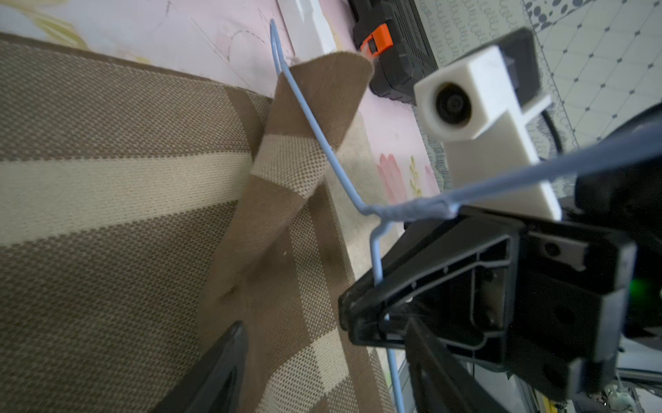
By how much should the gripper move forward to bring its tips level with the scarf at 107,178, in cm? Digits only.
4.3
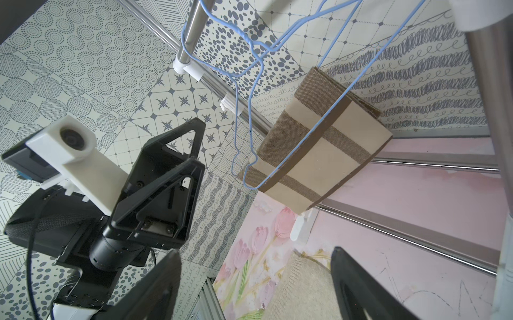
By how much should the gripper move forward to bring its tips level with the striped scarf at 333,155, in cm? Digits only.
30.0
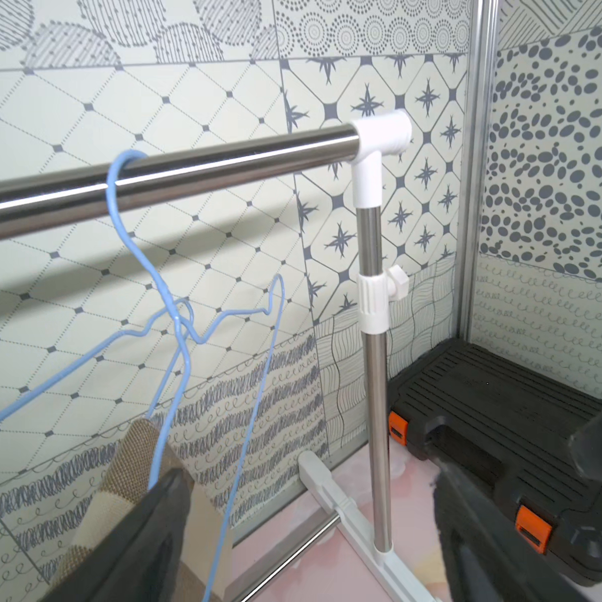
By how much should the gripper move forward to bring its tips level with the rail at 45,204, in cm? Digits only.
8.3
